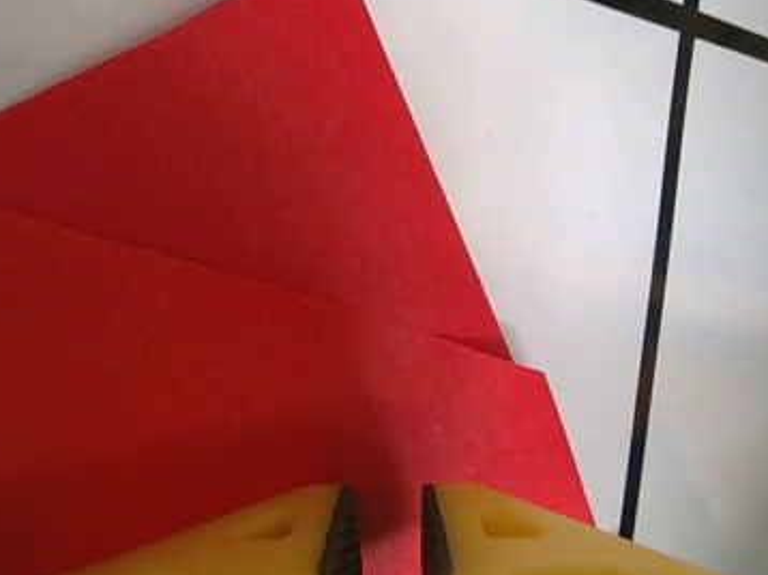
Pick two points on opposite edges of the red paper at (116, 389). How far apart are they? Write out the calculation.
Physical size ~ 2.8 cm
Endpoints: (56, 572), (161, 256)
Apparent size = sqrt((161 - 56)**2 + (572 - 256)**2) = 333 px
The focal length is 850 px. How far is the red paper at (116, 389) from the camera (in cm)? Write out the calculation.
Distance from the camera = focal length * physical size / apparent size = 850 * 2.8 / 333 = 7.1 cm
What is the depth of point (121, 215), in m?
0.070
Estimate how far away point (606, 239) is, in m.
0.119
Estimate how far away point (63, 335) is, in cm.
6.7
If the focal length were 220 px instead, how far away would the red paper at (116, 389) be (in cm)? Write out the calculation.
Distance from the camera = focal length * physical size / apparent size = 220 * 2.8 / 333 = 1.8 cm
